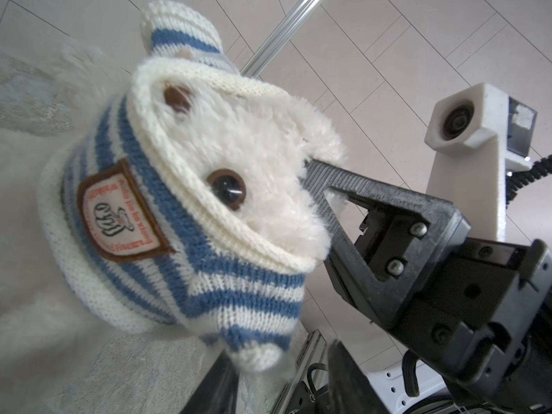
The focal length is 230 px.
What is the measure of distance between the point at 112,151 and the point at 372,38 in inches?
30.97

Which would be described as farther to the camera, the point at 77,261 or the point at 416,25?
the point at 416,25

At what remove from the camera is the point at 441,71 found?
598 mm

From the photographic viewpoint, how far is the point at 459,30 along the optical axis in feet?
1.93

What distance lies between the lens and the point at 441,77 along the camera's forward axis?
0.60 metres

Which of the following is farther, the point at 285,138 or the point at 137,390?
the point at 137,390

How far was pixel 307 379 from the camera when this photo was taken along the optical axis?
423 millimetres

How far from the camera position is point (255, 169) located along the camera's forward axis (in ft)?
0.28

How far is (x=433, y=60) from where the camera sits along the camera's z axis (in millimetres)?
606

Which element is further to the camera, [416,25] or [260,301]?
[416,25]

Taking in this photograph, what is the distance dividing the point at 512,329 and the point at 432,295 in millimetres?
29

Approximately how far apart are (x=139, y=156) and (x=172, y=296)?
0.04 meters

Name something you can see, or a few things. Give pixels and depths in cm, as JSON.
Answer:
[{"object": "striped shirt", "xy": [193, 229], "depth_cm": 7.6}, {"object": "teddy bear", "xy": [260, 150], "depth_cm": 8.9}]

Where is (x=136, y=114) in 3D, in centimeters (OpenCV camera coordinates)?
(-4.3, -2.6, 7.4)

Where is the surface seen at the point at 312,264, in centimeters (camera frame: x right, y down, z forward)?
(1.5, 2.1, 9.0)

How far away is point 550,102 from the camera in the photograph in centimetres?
52.2

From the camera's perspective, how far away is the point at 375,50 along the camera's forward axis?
0.66 metres

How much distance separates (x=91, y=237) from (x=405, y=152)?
2.260 ft
